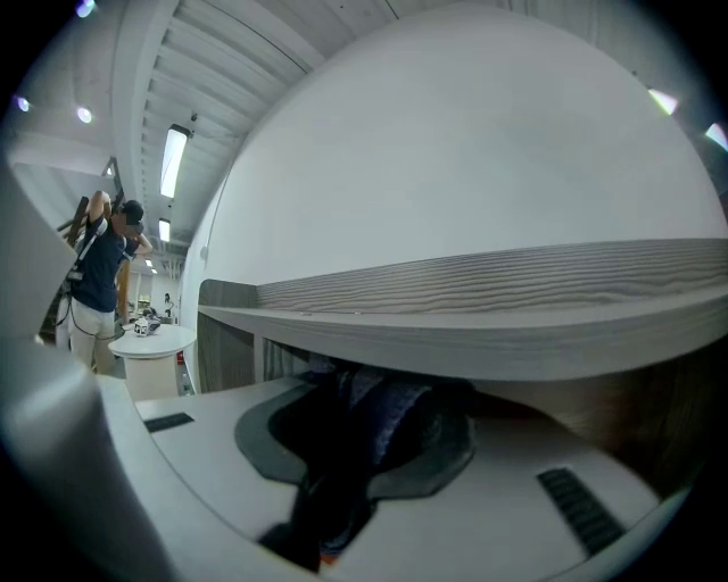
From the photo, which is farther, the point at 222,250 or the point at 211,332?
the point at 222,250

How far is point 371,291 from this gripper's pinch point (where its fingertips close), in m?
0.101

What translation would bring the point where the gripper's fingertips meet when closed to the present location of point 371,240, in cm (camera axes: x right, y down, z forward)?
(1.9, -11.4, 11.4)

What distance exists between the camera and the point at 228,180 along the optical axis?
1.078 metres

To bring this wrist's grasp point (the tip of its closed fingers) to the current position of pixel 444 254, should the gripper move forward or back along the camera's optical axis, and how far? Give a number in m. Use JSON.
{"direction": "forward", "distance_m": 0.061}

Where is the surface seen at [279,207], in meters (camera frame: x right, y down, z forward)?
(-0.210, -0.201, 0.390)

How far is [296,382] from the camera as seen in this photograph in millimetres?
81

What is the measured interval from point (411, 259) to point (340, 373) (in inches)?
5.56

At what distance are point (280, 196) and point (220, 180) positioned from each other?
2042 millimetres

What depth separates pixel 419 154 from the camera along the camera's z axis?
0.643 ft

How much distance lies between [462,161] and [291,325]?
24.3cm

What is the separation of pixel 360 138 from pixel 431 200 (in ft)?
0.713

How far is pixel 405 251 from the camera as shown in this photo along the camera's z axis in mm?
192

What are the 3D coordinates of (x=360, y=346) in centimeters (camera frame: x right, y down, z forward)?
(-0.1, 2.2, 6.2)

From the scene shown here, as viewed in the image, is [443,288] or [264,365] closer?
[264,365]

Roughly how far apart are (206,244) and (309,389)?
160.1 centimetres

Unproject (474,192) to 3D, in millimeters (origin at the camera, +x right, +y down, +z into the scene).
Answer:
(122, -102, 154)

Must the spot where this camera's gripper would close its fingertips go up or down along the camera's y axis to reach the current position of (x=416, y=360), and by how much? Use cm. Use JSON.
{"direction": "up", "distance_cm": 2.9}

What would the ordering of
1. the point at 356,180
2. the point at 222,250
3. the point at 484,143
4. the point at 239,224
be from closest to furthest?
1. the point at 484,143
2. the point at 356,180
3. the point at 239,224
4. the point at 222,250

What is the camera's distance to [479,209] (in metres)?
0.150

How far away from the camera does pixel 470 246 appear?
154mm

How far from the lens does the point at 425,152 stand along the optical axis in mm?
191

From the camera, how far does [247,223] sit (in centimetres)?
51.9

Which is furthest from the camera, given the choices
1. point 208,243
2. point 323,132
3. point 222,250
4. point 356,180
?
point 208,243

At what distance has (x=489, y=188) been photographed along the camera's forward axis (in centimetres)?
14.5

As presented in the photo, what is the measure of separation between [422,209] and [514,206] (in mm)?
100

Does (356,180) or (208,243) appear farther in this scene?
(208,243)
